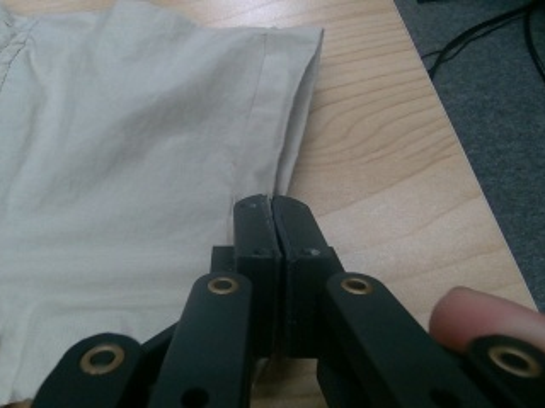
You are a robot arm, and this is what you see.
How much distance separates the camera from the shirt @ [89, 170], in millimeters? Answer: I'd say 105 millimeters.
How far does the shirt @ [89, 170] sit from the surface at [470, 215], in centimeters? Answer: 11.9 centimeters
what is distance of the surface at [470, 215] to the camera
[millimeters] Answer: 123 millimeters.
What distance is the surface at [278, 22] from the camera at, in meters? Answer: The surface at [278, 22] sits about 0.157 meters away.
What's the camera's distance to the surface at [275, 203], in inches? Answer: The depth is 3.8 inches.
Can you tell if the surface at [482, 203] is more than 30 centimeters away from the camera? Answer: No.
